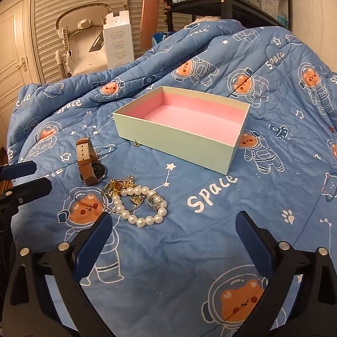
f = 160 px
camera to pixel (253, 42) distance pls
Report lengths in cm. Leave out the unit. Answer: 24.8
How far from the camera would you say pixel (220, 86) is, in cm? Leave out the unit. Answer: 32.8
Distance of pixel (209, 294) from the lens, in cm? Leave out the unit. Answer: 10.6
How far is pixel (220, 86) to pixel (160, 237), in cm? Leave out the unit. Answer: 34.4
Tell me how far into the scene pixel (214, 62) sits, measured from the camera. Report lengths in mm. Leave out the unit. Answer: 299
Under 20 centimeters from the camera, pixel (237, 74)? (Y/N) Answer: N.
